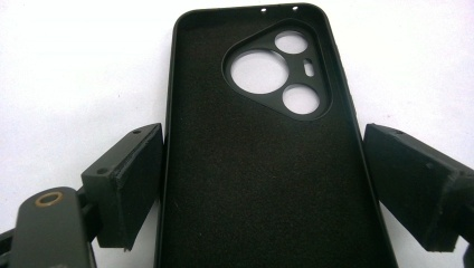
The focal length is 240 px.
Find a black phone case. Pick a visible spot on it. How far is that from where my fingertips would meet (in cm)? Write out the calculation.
Where the fingertips would meet: at (258, 138), depth ≈ 11.2 cm
Black phone case: at (271, 204), depth ≈ 8.0 cm
Ahead = object depth - fingertip depth = 8.0 - 11.2 = -3.2 cm
Right of the fingertips ≈ 0.1 cm
Down from the fingertips ≈ 2.2 cm
Straight-line distance = √(ahead² + right² + down²) = √((-3.2)² + 0.1² + 2.2²) = 3.9 cm
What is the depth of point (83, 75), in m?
0.127
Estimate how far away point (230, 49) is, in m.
0.112
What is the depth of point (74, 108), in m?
0.118
